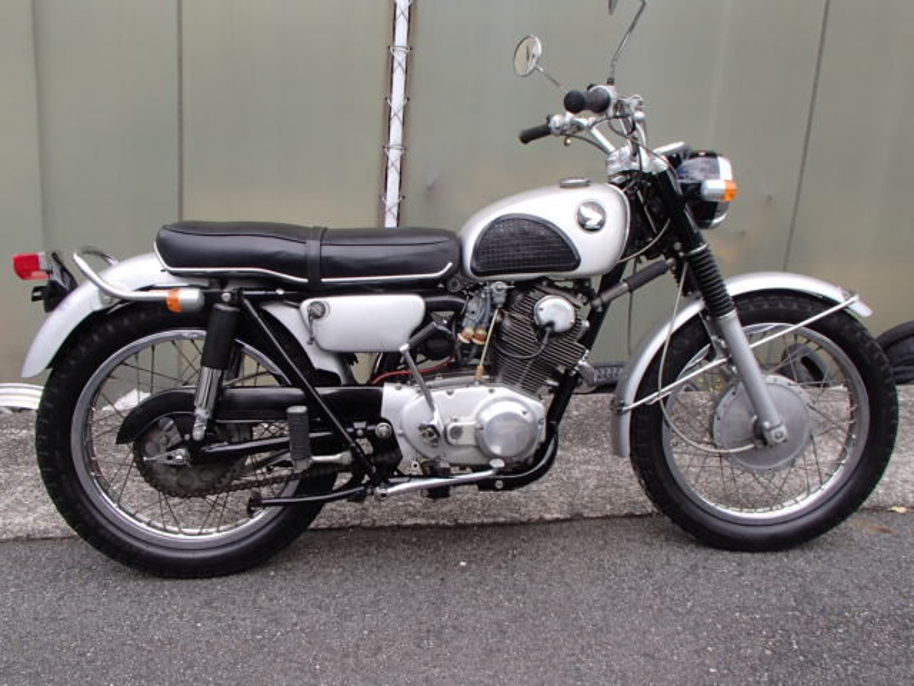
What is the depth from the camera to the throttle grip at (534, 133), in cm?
200.7
